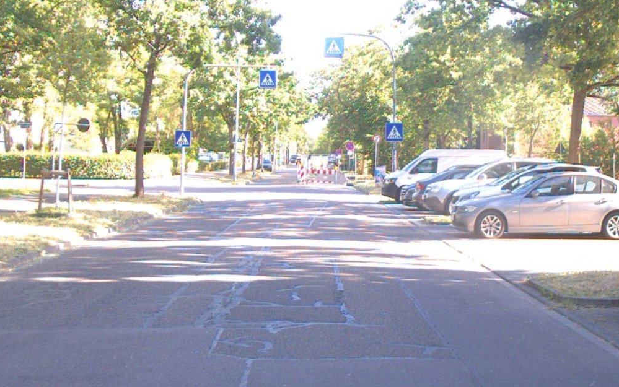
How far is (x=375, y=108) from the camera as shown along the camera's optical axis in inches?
2966

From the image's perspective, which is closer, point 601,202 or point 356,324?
point 356,324

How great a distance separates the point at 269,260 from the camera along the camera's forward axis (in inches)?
630

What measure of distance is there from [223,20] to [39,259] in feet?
74.6

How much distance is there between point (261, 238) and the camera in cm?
2088

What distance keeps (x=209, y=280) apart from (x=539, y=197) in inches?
412

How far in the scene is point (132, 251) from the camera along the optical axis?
17753mm

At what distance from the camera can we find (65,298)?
11756mm

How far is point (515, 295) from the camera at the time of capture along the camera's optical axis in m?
12.3

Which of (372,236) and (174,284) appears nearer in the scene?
(174,284)

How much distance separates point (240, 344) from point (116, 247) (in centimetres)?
1067

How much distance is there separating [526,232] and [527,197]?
1.27 meters

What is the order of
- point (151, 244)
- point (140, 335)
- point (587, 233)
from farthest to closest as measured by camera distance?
point (587, 233)
point (151, 244)
point (140, 335)

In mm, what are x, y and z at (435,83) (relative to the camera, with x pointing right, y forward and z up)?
(6578, 51941, 5454)

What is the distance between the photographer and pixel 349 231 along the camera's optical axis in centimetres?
2289

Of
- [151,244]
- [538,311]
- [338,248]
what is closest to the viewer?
[538,311]

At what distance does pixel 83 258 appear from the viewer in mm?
16456

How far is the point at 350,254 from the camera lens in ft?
55.8

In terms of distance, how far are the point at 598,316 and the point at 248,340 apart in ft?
12.8

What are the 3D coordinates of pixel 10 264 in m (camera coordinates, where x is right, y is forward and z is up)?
(-4.58, 15.59, -1.03)

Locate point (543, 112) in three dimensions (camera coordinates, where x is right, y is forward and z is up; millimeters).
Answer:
(18612, 78976, 6163)

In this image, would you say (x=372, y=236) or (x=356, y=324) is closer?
(x=356, y=324)

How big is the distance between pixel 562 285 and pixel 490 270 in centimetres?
280
